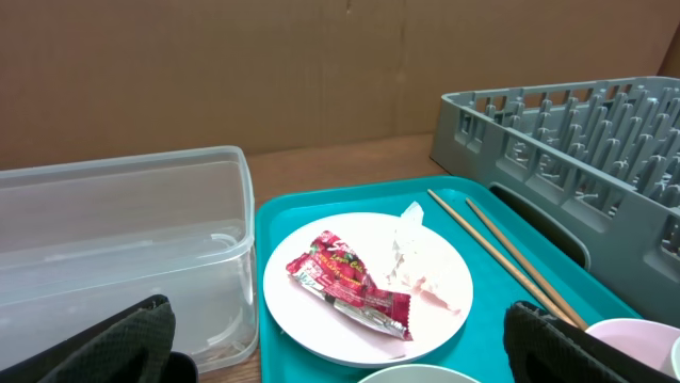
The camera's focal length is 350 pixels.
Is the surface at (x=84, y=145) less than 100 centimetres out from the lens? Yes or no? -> yes
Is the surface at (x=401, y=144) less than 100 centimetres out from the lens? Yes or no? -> yes
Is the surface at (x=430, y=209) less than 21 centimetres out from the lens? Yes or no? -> no
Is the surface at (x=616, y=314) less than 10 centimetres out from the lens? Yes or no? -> no
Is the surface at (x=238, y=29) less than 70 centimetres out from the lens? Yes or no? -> yes
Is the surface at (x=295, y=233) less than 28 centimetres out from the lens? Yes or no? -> no
